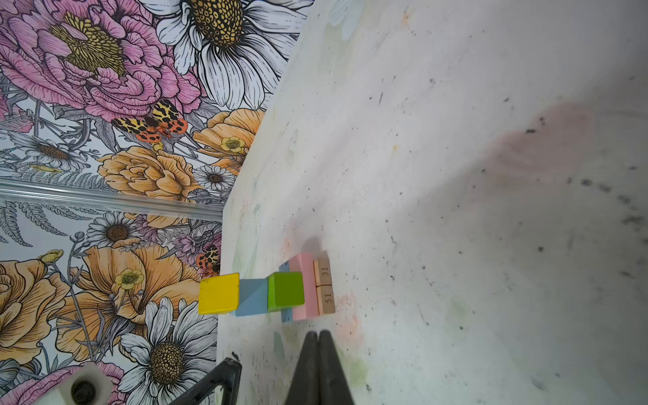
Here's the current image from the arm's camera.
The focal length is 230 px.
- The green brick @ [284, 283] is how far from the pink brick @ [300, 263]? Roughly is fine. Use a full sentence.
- The distance separating the pink brick @ [300, 263] and the green brick @ [284, 283] is roughly 26 millimeters.
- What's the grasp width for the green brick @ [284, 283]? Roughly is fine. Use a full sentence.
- To fit around the green brick @ [284, 283], the fingers should spread 33 millimeters.
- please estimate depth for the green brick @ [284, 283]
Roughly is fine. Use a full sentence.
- The distance between the lens and the green brick @ [284, 283] is 212 millimeters.
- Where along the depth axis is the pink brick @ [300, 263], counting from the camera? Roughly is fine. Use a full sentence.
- The estimated depth of the pink brick @ [300, 263] from the camera is 230 millimeters.
